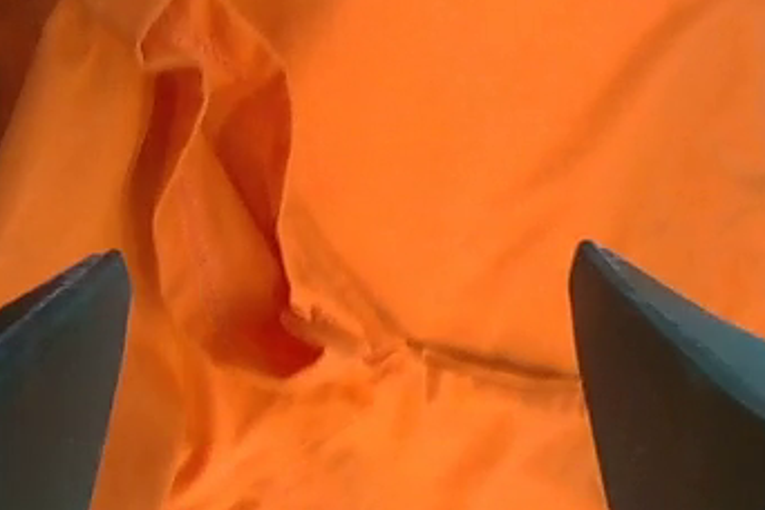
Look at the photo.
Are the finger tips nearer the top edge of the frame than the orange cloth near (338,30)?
No.

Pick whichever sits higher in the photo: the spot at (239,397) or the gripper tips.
In the photo, the gripper tips appear higher than the spot at (239,397).

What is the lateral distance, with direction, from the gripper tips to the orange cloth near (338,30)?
Should be 0.3 centimeters left.

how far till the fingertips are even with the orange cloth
11.9 centimeters ahead.

